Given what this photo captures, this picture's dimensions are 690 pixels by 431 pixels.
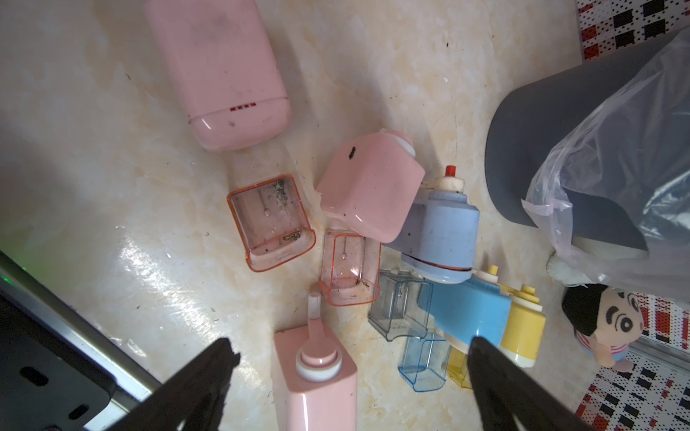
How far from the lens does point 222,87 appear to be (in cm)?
12.1

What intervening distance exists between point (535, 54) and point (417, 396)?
491 millimetres

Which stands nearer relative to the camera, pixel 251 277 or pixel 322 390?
pixel 322 390

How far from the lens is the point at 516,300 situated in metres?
0.299

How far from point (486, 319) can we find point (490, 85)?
10.88 inches

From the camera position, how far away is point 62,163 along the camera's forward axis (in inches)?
6.21

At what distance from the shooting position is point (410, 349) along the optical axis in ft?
1.026

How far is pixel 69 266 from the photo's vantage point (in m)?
0.165

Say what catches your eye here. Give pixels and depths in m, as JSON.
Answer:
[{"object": "upright pink sharpener", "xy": [315, 388], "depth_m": 0.170}]

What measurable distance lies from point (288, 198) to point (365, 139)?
87mm

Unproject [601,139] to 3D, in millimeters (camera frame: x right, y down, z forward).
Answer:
(200, -56, 186)

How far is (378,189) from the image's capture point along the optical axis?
17.0 centimetres

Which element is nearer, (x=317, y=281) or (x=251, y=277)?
(x=251, y=277)

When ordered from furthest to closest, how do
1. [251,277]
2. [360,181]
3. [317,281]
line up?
[317,281]
[251,277]
[360,181]

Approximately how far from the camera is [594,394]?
65.1 cm

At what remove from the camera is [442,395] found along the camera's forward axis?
1.165 feet

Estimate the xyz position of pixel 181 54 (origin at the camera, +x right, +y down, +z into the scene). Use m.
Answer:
(-0.075, -0.070, 0.113)

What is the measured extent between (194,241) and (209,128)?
10.7cm
